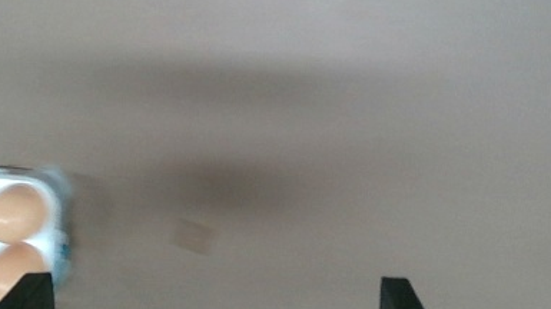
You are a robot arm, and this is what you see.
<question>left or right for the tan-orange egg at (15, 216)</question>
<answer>left</answer>
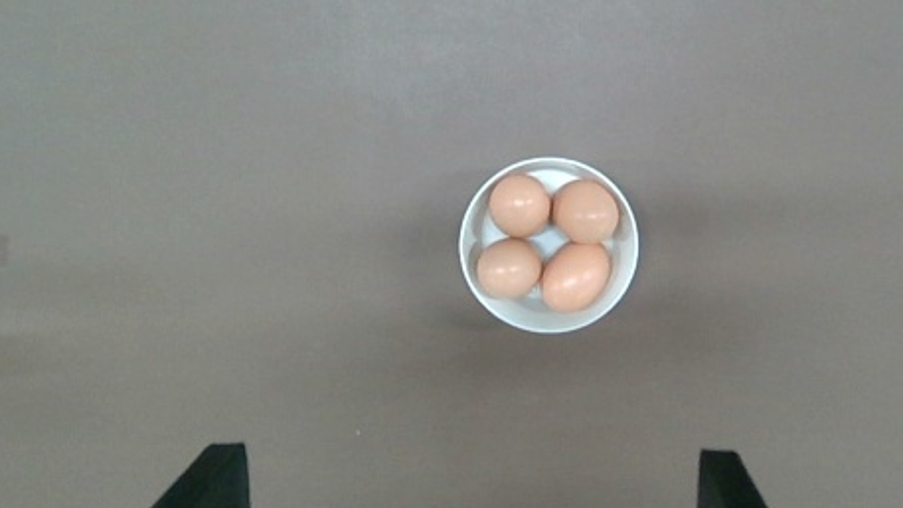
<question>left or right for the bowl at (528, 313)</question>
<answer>right</answer>
